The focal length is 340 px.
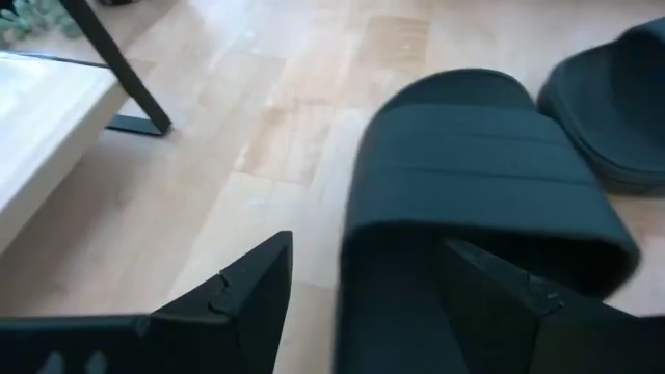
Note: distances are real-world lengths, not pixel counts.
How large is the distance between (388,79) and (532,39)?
119 millimetres

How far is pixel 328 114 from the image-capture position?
8.45 inches

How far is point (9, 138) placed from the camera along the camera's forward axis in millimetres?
154

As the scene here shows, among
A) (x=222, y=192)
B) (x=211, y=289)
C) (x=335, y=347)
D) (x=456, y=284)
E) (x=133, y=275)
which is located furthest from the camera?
(x=222, y=192)

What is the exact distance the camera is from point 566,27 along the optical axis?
0.839 feet

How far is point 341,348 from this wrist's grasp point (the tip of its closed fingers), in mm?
52

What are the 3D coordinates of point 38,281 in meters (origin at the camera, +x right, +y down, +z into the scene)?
(-0.143, 0.044, 0.161)

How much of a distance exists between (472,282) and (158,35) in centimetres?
29.2

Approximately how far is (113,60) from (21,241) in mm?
105

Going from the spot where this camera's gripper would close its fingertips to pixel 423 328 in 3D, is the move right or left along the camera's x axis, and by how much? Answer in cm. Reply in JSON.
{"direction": "right", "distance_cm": 2.5}

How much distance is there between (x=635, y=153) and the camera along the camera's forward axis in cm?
16.2

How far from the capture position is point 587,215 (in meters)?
0.102

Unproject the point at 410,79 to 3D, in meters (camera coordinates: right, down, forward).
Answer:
(0.052, -0.076, 0.230)

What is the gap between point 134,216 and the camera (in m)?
0.179

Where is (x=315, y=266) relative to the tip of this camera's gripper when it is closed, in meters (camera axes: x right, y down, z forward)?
(-0.020, 0.018, 0.053)

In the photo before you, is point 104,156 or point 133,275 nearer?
point 133,275

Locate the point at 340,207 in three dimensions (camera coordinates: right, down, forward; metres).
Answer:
(0.003, 0.009, 0.180)

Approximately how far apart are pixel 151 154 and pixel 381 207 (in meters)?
0.158

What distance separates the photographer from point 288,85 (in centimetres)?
23.0

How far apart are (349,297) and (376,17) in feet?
0.747

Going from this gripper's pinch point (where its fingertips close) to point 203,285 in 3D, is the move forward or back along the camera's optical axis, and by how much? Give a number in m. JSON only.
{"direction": "back", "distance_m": 0.040}

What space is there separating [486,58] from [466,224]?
0.185 metres

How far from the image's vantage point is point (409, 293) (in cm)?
13.6

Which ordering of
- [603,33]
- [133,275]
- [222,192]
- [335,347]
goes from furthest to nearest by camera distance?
[603,33]
[222,192]
[133,275]
[335,347]

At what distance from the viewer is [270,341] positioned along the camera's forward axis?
0.269ft

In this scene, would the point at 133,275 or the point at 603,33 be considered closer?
the point at 133,275

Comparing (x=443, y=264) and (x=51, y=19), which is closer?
(x=443, y=264)
